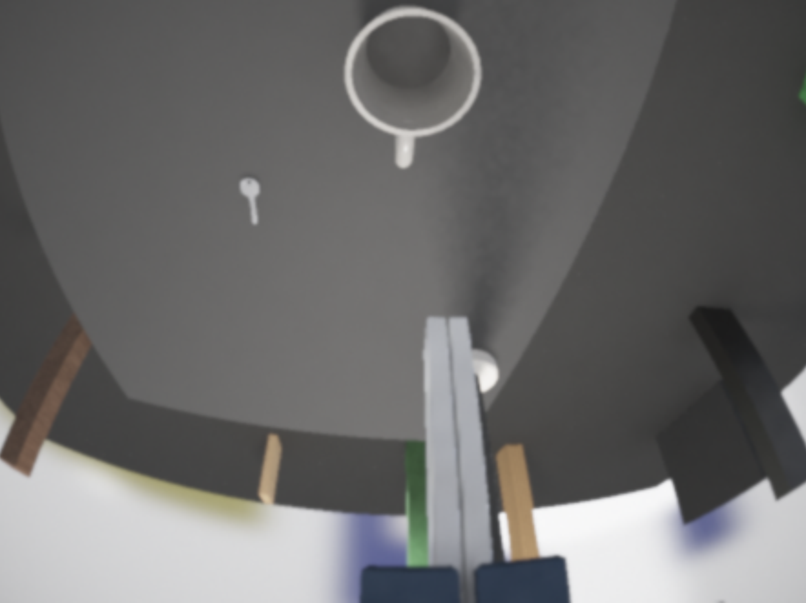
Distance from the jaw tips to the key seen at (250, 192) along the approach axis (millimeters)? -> ~238 millimeters.
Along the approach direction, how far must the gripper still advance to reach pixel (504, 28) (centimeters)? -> ~24.9 centimeters.
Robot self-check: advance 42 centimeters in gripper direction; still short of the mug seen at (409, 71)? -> No.
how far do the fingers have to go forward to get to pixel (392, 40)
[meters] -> ~0.242 meters.
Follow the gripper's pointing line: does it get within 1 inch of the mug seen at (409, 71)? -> Yes.
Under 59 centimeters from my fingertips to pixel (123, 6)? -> Yes.
